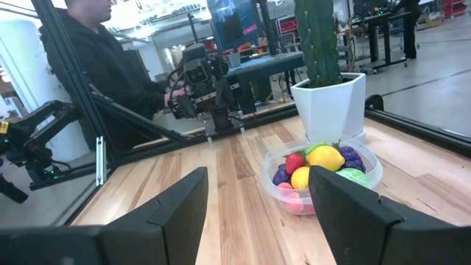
forward reach from the jaw tips to the yellow toy lemon at (326, 157): 22.5cm.
forward reach from the jaw tips to the produce at (354, 162): 23.1cm.
forward reach from the jaw tips to the red strawberry at (295, 160): 25.6cm.
the red strawberry at (295, 160) horizontal side vs hand: Right.
the produce at (354, 162) left-right offset from the fingertips: 16.9cm right.
